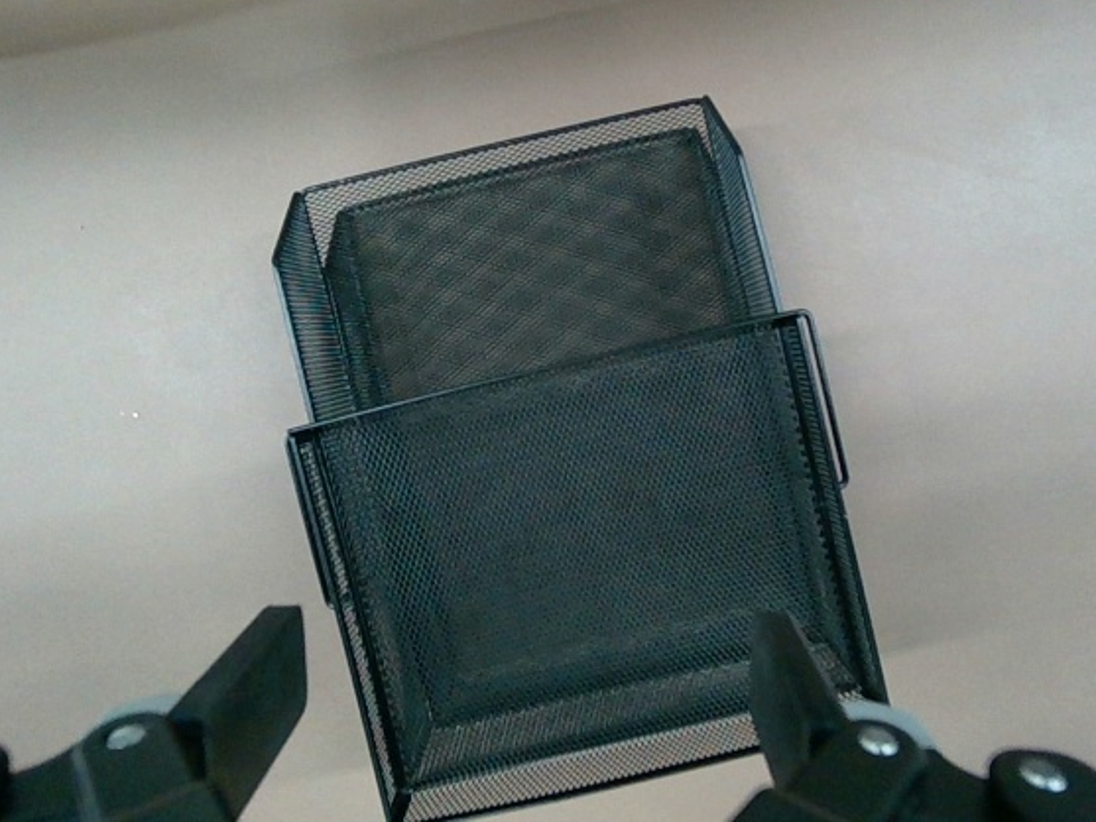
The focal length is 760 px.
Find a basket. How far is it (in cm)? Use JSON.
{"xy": [565, 600], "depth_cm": 49.1}
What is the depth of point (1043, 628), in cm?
50.8
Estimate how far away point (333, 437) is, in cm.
37.1
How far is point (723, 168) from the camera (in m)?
0.428
